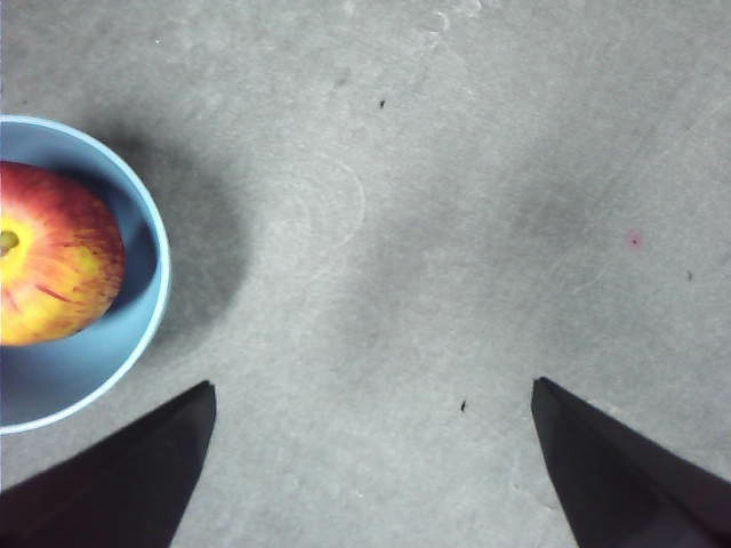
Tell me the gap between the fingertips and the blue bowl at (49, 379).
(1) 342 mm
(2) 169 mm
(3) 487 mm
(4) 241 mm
2
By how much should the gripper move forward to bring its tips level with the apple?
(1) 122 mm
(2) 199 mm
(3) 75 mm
3
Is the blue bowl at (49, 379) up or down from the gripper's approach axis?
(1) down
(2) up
1
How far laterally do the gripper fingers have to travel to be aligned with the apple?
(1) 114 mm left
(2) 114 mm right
1
